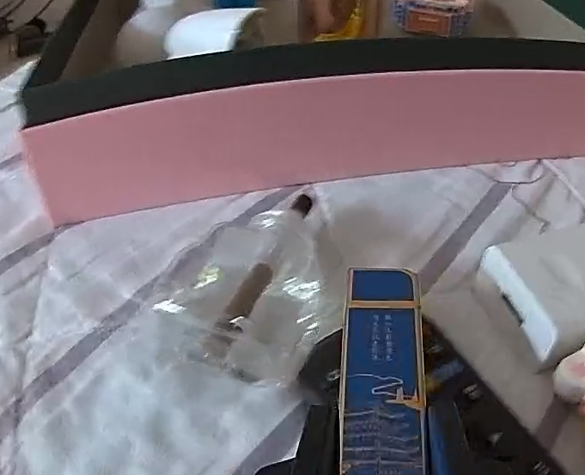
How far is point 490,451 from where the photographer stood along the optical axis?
0.11 metres

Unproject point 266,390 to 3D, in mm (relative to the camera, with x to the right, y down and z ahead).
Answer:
(-8, 42, 142)

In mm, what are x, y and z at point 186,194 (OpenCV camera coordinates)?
(-41, -17, 203)

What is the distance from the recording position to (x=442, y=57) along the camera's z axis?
18.4 cm

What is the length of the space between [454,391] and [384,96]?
111 millimetres

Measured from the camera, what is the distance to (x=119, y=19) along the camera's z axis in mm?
344

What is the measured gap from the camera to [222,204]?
0.20m

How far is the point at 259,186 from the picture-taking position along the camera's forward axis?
0.21m

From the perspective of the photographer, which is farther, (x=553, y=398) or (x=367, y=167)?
(x=367, y=167)

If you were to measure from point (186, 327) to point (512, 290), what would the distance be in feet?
0.32

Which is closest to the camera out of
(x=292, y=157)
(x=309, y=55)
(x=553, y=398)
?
(x=553, y=398)

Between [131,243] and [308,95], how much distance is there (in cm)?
8.3

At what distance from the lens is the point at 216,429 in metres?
0.13

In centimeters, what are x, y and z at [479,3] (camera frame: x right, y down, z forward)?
(13.7, -18.3, 36.2)

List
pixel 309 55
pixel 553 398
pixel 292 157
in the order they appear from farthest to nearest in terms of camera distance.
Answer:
pixel 292 157
pixel 309 55
pixel 553 398

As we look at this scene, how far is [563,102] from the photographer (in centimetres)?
20.2

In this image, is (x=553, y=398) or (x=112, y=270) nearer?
(x=553, y=398)

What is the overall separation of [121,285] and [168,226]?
32 millimetres

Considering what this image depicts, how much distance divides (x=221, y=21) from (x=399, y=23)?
16.1 centimetres

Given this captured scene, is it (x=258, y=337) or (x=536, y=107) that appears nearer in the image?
(x=258, y=337)

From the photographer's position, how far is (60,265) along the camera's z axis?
182mm

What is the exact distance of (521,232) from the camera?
186mm

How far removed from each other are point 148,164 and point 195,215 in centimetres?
2.6
